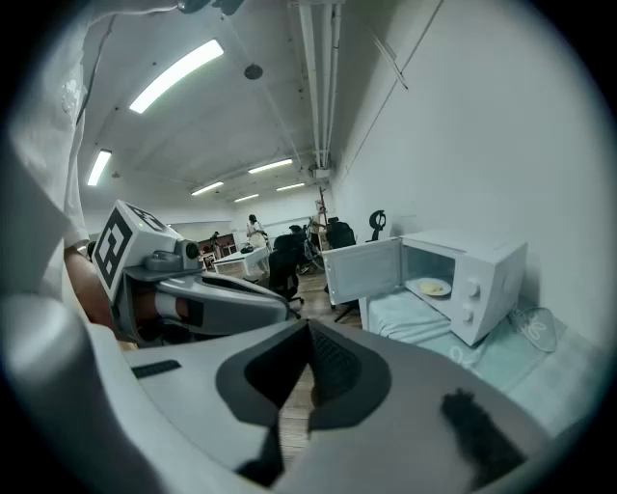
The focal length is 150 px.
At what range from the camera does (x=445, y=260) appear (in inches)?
22.85

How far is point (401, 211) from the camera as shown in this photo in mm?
1226

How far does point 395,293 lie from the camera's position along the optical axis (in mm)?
590

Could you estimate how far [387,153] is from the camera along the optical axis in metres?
1.20

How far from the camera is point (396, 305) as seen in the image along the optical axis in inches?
20.13

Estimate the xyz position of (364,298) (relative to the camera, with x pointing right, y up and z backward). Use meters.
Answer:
(0.251, -0.244, -0.637)

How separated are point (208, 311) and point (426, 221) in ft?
4.08

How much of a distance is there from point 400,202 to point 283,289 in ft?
4.92

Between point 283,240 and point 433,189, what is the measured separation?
1285 millimetres

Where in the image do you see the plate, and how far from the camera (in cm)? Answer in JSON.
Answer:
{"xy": [434, 287], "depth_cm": 45.2}

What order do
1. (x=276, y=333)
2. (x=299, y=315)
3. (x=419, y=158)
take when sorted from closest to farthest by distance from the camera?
(x=276, y=333) < (x=419, y=158) < (x=299, y=315)

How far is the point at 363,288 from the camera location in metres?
0.61

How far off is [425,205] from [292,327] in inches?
47.08

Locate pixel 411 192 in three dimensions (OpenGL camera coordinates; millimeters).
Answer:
(812, 439, -1009)

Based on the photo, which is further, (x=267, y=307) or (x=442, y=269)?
(x=442, y=269)

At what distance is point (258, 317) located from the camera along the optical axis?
10.1cm

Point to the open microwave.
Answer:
[493, 264]

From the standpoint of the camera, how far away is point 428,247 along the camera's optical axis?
0.42m

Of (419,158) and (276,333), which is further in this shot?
(419,158)
